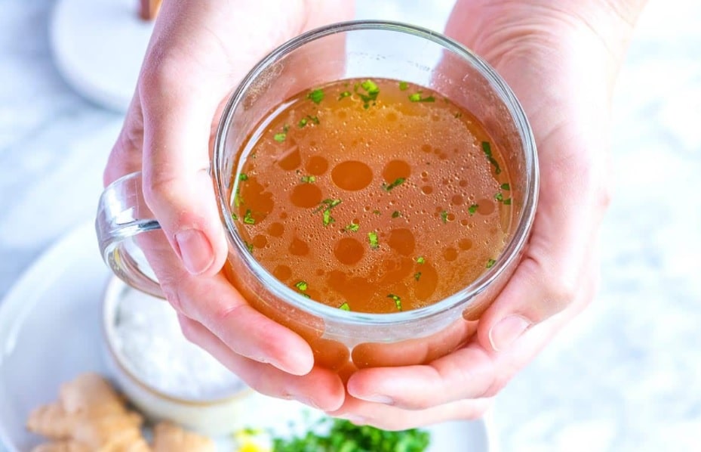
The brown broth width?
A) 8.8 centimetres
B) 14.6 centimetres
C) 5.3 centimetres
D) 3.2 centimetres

A

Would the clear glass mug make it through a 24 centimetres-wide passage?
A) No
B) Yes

B

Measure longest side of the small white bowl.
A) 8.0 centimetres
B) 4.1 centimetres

A

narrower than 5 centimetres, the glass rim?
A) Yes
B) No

B

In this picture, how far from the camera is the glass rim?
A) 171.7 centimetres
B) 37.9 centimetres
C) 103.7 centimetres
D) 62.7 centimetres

B

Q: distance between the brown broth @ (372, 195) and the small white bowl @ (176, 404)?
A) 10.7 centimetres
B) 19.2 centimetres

B

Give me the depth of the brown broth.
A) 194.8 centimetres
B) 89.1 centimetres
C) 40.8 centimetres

C

